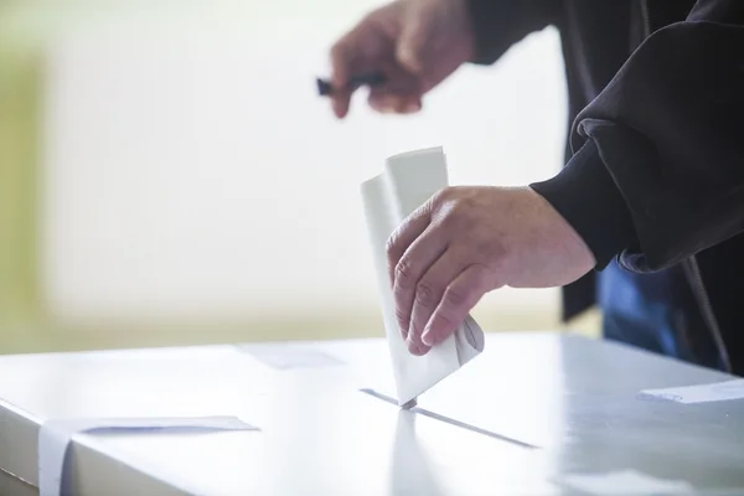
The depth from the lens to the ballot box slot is 118.3 centimeters.
